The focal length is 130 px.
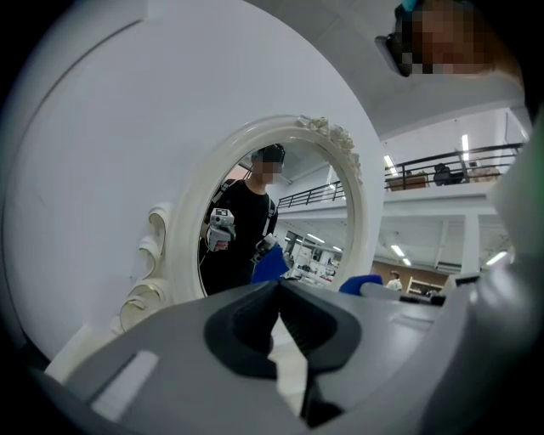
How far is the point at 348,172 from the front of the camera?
0.39 metres

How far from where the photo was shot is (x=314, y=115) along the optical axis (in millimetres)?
321

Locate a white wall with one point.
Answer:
(102,127)

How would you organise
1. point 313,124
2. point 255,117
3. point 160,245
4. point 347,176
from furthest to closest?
1. point 347,176
2. point 313,124
3. point 255,117
4. point 160,245

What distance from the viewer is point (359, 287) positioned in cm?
16.1

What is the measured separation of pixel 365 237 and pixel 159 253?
22.25 inches

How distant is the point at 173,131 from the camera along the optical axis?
0.590 feet

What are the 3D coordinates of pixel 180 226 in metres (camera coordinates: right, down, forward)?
(-0.151, 0.014, 0.177)

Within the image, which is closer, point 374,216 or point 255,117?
point 255,117

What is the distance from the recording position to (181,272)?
0.579ft

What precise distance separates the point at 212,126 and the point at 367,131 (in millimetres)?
805

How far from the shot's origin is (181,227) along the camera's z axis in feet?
0.58

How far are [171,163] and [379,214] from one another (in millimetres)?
838

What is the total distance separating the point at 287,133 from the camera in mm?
276

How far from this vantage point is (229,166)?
0.22m

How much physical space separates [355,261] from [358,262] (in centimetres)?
1.1

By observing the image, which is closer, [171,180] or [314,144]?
[171,180]

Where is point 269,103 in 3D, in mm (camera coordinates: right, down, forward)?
(-16, -281, 252)
